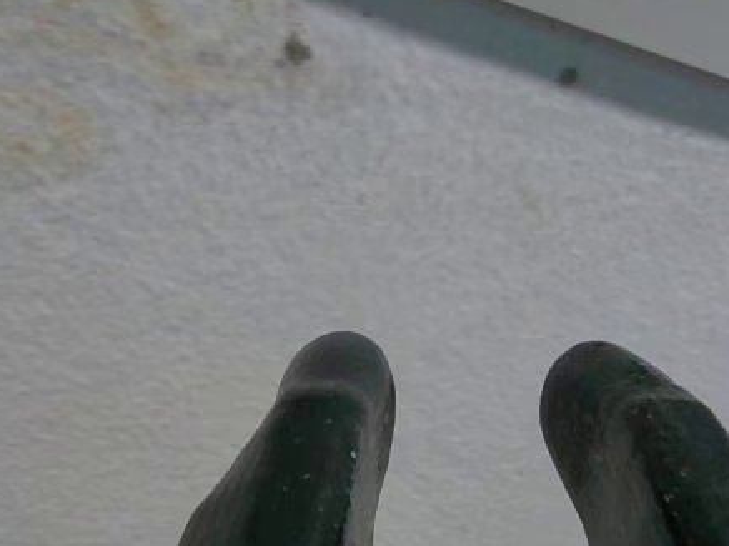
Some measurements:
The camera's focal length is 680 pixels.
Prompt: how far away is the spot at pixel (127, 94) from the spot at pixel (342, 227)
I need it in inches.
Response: 1.7 inches

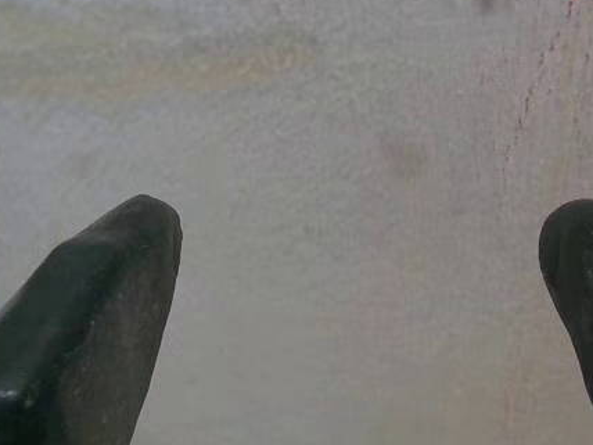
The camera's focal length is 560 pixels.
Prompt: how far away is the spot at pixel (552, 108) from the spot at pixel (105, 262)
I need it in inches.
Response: 6.1 inches

